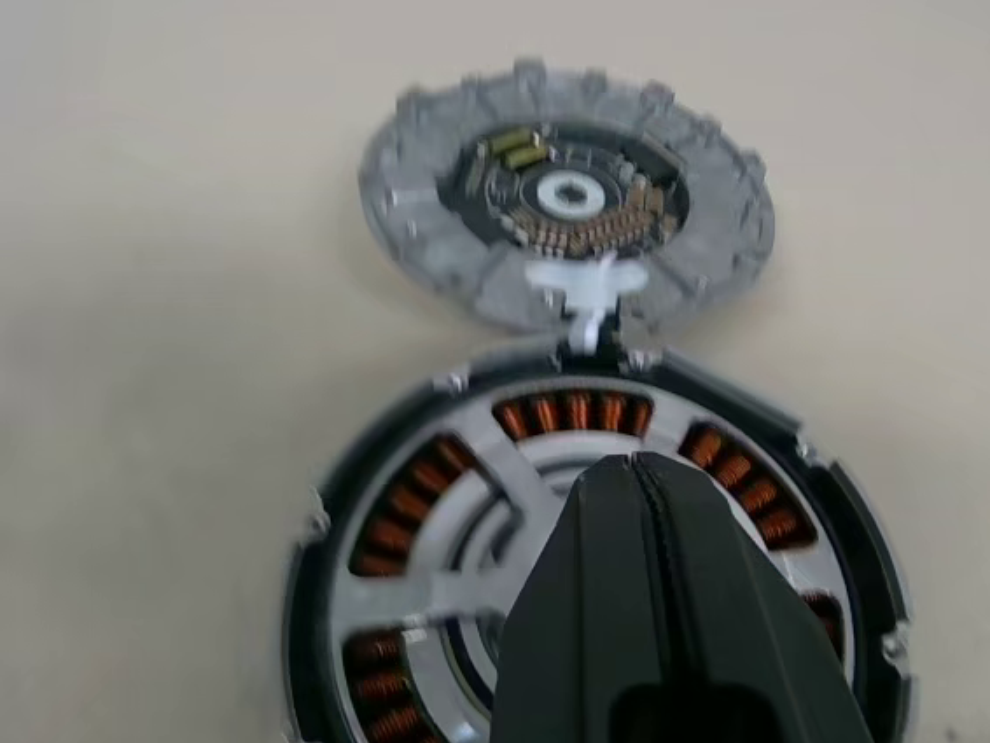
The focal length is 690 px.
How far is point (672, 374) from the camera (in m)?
0.131
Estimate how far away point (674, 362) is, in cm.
13.2
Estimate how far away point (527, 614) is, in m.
0.069
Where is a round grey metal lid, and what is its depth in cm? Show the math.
Pixel: (511, 173)
Edges: (361, 194), (768, 194)
Span in the image = 768 - 361 = 407 px
Real span ~ 9.5 cm
Depth = focal length * real span / span in the image = 690 * 9.5 / 407 = 16.1 cm
